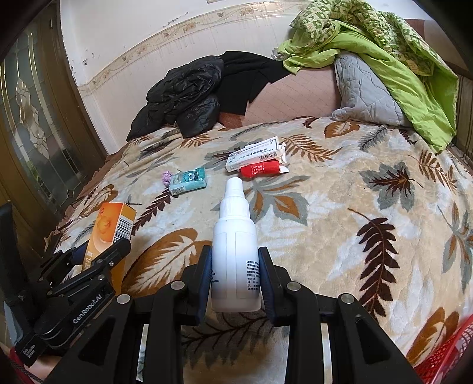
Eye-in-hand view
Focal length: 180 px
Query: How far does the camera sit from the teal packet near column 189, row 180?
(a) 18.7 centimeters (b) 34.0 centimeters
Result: (b)
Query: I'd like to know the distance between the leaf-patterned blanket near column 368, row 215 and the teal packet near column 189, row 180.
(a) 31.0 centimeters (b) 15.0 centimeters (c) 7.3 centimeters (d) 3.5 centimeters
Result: (a)
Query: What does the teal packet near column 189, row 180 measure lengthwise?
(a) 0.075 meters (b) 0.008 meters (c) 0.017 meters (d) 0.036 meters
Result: (a)
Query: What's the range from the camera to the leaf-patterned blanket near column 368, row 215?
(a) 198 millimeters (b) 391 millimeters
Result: (a)
